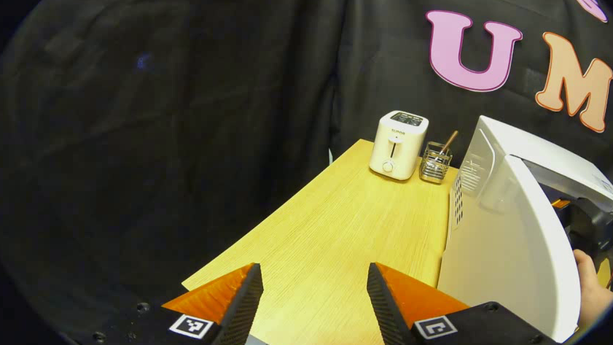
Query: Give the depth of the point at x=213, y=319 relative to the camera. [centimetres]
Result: That's 7.4 centimetres.
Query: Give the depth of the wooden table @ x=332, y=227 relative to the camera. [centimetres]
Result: That's 41.3 centimetres.
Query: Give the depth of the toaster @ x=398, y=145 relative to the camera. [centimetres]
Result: That's 52.4 centimetres.
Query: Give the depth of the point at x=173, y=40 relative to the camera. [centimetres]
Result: That's 30.3 centimetres.
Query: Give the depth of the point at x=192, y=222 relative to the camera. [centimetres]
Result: That's 48.3 centimetres.
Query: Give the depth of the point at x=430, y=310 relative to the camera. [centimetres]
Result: That's 7.8 centimetres.
